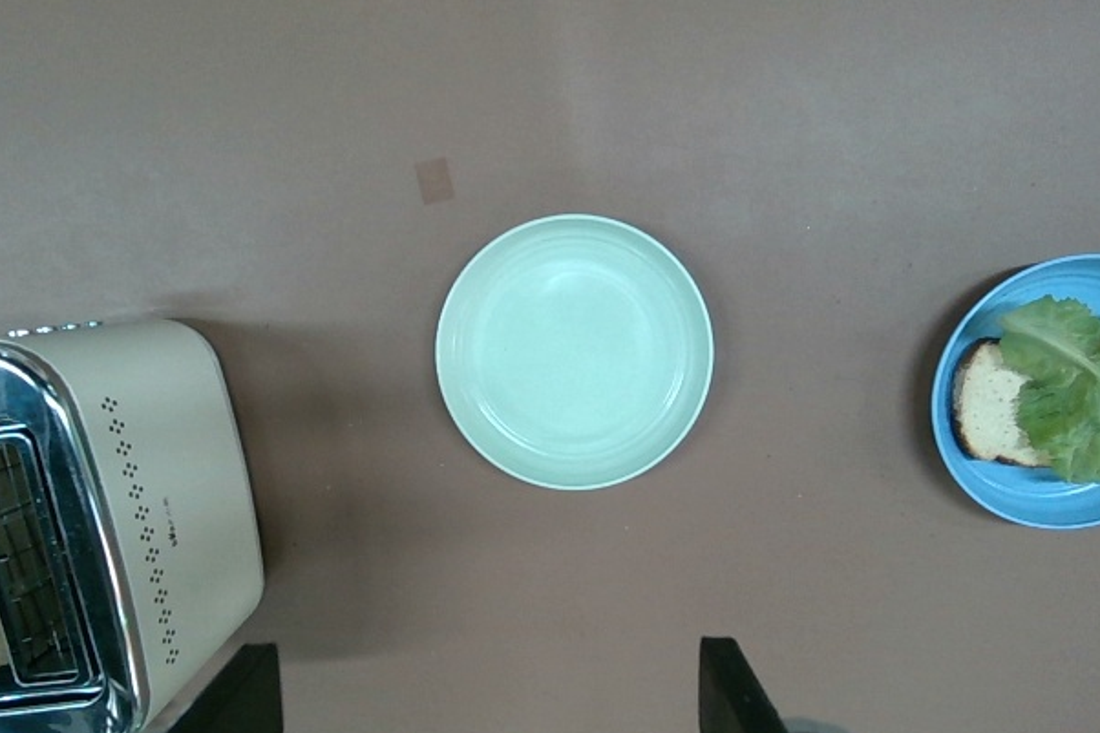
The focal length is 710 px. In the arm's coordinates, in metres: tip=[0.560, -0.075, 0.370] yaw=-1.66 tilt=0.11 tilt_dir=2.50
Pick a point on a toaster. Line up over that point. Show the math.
Toaster: at (101, 481)
Spot straight below the gripper: (555, 378)
Error right in the image ≈ -0.243 m
Error up in the image ≈ -0.026 m
Image right, in the arm's axes = (cos(yaw), sin(yaw)) = (cos(-1.66), sin(-1.66)) = (-0.089, -0.996)
Image up, in the arm's axes = (-sin(yaw), cos(yaw)) = (0.996, -0.089)
Move = error right × image right + error up × image up = -0.243 × (-0.089, -0.996) + (-0.026) × (0.996, -0.089) = (-0.004, 0.244) m
Target = tip + move = (0.560, -0.075) + (-0.004, 0.244) = (0.556, 0.169) m
Distance to move = √((-0.004)² + 0.244²) = 0.244 m
Lined up already (within 0.02 m)? 0.244 ≥ 0.02, so no
